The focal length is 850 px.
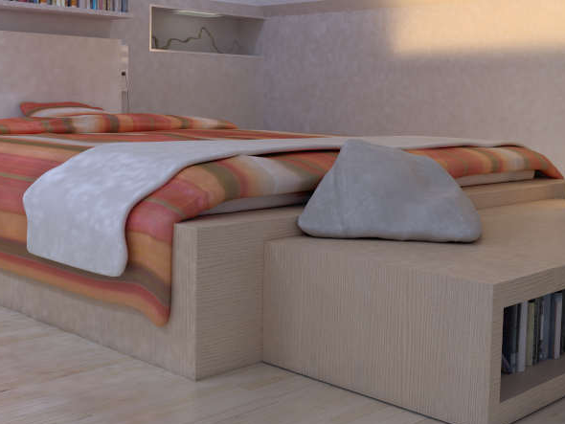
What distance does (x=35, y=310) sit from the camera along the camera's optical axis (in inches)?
98.2

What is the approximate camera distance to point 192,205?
2.03 meters

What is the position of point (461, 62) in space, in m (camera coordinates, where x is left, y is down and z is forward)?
(-1.06, -0.89, 4.99)

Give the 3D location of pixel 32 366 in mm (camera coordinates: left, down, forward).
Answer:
(604, 371, 2075)

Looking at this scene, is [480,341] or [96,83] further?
[96,83]

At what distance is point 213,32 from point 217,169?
4.23 m

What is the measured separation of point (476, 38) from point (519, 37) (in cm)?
28

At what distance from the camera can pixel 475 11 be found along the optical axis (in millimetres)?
4887

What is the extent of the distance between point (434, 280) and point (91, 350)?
3.12ft

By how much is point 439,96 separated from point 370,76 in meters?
0.56

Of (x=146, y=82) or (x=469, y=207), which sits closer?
(x=469, y=207)

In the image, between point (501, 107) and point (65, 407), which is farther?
point (501, 107)

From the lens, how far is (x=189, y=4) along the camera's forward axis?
5618 millimetres

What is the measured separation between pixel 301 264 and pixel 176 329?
332 mm

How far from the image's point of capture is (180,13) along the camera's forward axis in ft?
19.1

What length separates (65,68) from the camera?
4.92m

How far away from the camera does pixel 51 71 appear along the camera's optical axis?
4.85 meters

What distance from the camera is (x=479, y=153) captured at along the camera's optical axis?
299 cm

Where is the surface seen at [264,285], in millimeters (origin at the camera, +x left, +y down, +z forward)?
(43, 181, 2107)

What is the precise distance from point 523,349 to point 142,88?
3.96 m

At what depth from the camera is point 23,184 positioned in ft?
8.16

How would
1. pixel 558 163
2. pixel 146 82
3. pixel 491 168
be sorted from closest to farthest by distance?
pixel 491 168 → pixel 558 163 → pixel 146 82

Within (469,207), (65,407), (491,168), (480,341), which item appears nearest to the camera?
(480,341)
